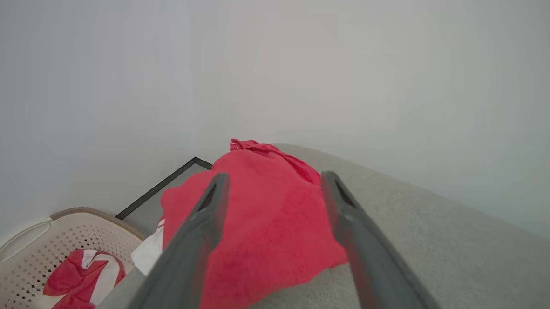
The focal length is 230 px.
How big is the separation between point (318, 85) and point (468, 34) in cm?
27.0

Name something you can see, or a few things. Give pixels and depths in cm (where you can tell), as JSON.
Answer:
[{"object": "dark-framed panel", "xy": [166, 185]}, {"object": "garment", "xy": [273, 234], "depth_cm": 21.5}, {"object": "beige perforated basket", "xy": [83, 211], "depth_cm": 47.9}]

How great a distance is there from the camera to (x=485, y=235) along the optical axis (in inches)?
12.15

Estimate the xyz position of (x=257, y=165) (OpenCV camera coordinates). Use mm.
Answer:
(-23, 16, 305)

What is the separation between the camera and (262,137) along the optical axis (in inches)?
25.51

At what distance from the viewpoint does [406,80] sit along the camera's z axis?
1.413 ft

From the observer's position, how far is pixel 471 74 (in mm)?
383

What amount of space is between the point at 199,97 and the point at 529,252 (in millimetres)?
767

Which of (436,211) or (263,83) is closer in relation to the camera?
(436,211)

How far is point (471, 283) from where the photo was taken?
0.783 ft

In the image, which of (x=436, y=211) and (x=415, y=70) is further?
(x=415, y=70)

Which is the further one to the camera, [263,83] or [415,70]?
[263,83]

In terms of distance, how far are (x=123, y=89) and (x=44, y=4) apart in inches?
7.55

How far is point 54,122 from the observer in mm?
408

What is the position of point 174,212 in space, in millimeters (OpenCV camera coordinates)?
(-115, 67, 261)

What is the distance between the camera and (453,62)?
1.266ft

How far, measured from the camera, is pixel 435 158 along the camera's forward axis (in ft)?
1.558

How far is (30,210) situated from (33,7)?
0.356 metres
